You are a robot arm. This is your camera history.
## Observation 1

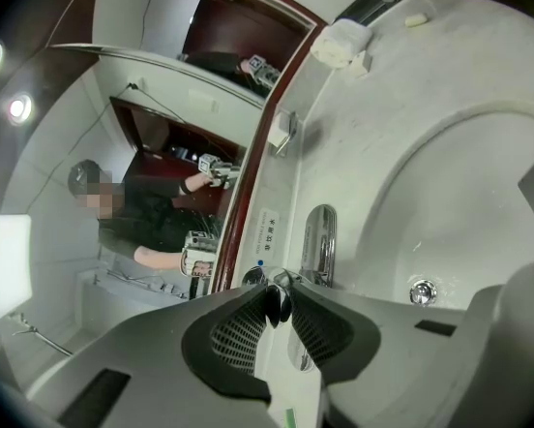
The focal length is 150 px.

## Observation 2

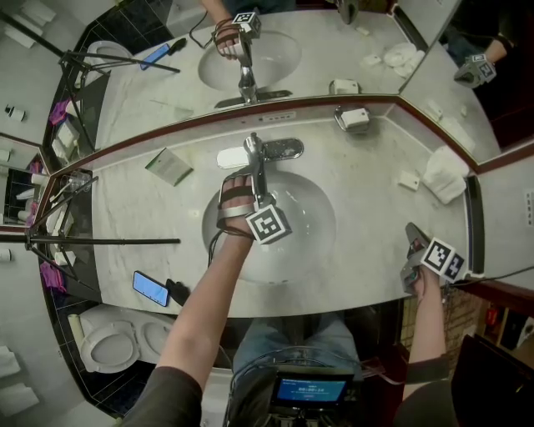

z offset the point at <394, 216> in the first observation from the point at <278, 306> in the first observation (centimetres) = 4
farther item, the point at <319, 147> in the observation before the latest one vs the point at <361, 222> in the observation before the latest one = point at <319, 147> in the observation before the latest one
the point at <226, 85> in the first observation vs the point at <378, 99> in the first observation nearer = point at <378, 99> in the first observation
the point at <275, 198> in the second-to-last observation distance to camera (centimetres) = 31
